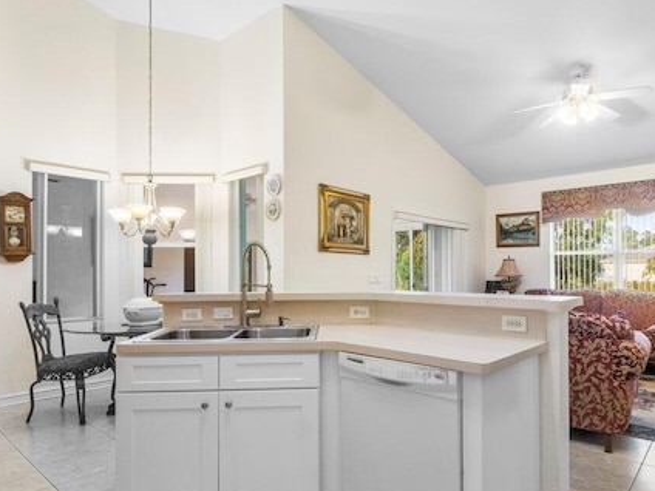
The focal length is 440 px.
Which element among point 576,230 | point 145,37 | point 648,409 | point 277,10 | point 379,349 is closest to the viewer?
point 379,349

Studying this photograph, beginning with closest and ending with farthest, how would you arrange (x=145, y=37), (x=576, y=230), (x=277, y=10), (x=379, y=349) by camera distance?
(x=379, y=349) < (x=277, y=10) < (x=145, y=37) < (x=576, y=230)

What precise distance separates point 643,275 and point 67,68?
705 cm

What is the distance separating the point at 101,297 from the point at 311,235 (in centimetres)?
237

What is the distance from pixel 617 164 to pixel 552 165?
2.59 ft

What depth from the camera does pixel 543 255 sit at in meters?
6.23

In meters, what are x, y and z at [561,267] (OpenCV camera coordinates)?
(3.45, 0.33, 6.10)

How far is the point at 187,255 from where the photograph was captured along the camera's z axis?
16.7 feet

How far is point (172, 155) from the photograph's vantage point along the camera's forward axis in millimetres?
4992

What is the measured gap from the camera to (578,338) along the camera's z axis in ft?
9.09

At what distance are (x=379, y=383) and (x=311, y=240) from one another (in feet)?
8.29

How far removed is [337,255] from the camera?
14.6ft

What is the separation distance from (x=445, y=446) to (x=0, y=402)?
4206mm

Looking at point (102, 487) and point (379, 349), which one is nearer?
point (379, 349)

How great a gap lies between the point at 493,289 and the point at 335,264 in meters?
3.21

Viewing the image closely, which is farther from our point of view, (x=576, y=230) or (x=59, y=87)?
(x=576, y=230)

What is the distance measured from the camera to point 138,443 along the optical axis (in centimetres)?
197

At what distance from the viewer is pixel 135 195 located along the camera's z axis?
16.4ft

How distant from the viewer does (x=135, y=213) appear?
390 cm

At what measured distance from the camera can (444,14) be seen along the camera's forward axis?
3754 millimetres

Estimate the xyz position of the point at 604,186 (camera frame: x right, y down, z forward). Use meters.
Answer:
(3.76, -0.80, 5.64)

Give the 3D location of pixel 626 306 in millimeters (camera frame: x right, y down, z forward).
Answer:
(3788, 769, 5139)

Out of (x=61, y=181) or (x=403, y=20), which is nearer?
(x=403, y=20)
